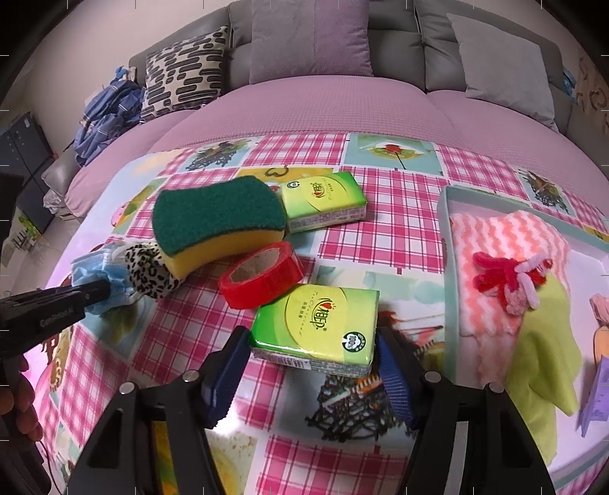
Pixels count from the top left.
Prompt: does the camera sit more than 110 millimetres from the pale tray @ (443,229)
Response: yes

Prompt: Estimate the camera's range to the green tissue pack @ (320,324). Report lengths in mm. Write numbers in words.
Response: one hundred eleven millimetres

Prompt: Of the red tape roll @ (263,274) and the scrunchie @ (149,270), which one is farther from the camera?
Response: the scrunchie

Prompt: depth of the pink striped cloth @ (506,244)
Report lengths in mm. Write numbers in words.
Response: one hundred thirty-seven millimetres

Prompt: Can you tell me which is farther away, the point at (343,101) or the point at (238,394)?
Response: the point at (343,101)

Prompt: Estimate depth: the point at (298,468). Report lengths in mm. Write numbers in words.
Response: ninety-six millimetres

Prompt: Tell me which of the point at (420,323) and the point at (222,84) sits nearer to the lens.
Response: the point at (420,323)

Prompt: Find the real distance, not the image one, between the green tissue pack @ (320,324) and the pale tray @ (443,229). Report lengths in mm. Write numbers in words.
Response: one hundred eighteen millimetres

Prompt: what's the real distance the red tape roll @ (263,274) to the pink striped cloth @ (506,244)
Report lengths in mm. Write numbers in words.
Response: one hundred eighty-four millimetres

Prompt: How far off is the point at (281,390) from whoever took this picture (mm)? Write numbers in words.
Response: one hundred twenty-five millimetres

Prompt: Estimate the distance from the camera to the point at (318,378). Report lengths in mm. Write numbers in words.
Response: one hundred twenty-seven millimetres

